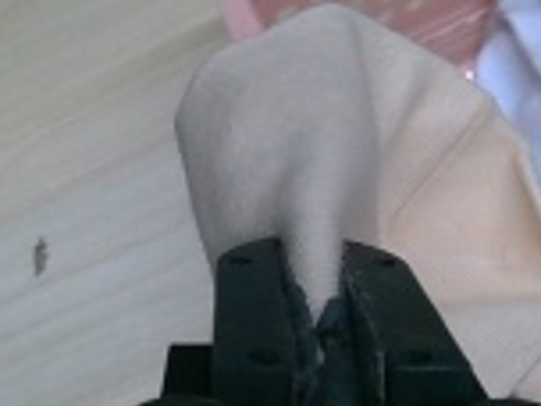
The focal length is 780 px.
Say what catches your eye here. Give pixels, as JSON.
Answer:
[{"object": "beige sock", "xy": [375, 179]}]

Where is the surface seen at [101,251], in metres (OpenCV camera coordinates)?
(-0.069, 0.020, 0.314)

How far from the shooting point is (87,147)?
330 mm

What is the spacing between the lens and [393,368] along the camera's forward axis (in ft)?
0.263

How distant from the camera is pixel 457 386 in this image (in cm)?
8.0

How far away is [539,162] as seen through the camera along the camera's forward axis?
307 mm

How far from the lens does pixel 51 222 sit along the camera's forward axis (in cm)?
31.8

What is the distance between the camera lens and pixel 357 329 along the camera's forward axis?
9.5 centimetres

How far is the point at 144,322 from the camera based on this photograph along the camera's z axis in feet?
0.992

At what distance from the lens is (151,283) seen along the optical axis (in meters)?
0.308

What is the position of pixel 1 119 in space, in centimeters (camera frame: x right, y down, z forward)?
(-11.7, -3.6, 33.6)
